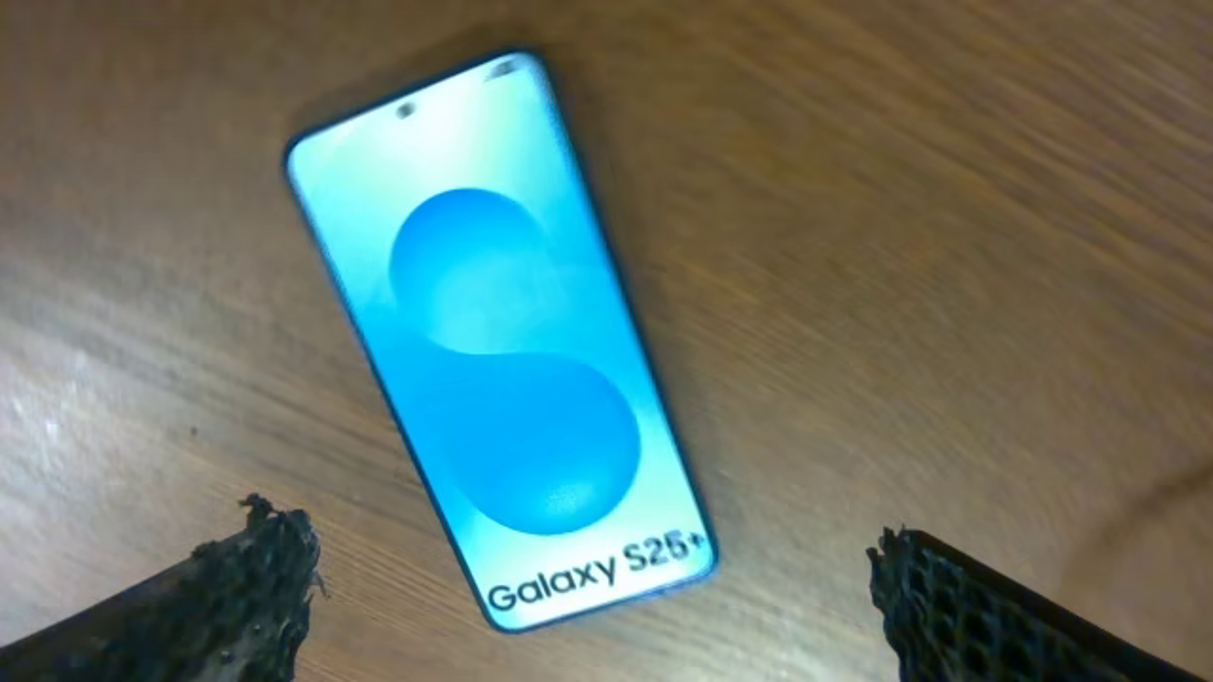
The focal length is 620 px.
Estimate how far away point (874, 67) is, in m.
0.17
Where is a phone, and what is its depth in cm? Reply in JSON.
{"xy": [436, 180], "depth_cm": 16.3}
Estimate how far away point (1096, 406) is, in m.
0.18
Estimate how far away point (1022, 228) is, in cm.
17.2
